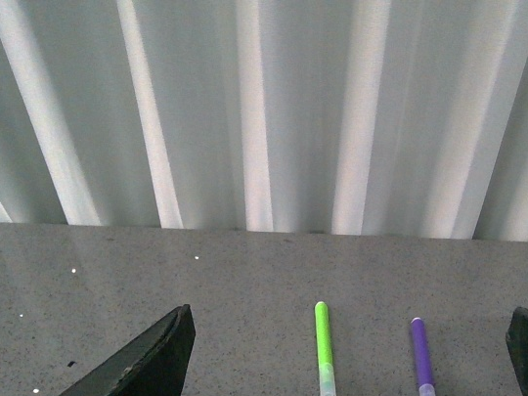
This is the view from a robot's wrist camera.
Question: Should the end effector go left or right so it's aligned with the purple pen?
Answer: Right

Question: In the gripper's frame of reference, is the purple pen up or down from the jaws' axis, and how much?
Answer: Down 25.9 centimetres

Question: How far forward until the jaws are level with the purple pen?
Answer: 23.9 centimetres

